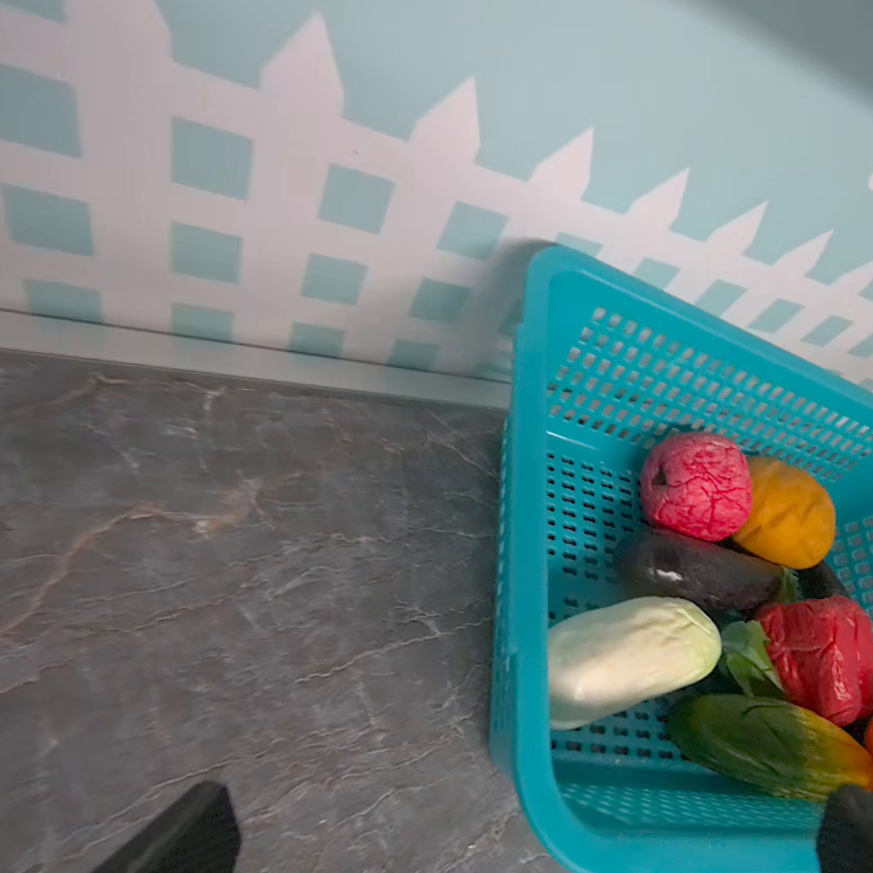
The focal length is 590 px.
### To get the white-green cabbage out of the picture by the shortest sideways route, do I slide it left or right?
right

### Is a left pan the correct fix for the white-green cabbage being off-centre?
no

